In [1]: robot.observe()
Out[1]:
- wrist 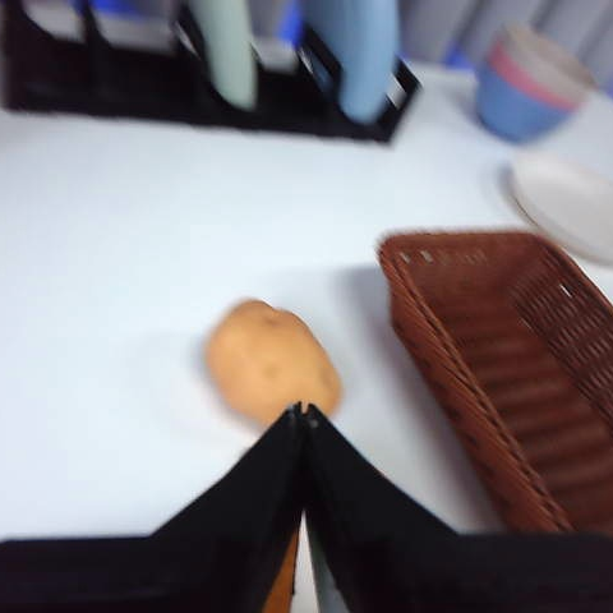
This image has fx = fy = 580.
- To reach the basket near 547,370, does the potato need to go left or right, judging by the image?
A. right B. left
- A
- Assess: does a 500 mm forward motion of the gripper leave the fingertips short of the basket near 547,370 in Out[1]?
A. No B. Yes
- A
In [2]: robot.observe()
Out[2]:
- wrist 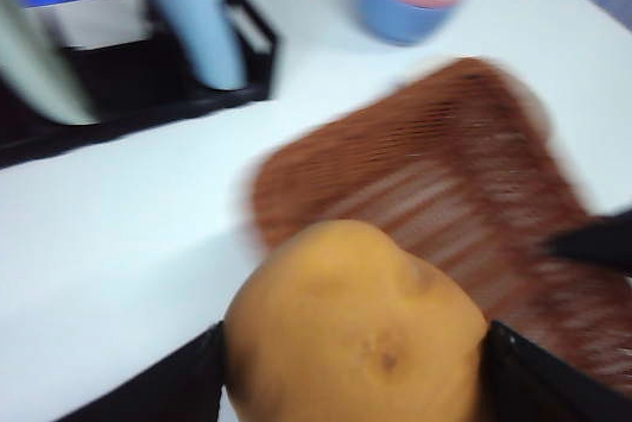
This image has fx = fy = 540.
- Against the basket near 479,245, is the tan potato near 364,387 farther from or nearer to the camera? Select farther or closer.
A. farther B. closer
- B
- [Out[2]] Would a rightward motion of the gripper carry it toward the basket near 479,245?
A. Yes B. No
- A
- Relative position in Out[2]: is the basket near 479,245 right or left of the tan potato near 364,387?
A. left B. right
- B
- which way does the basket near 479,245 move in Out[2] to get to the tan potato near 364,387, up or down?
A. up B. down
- B
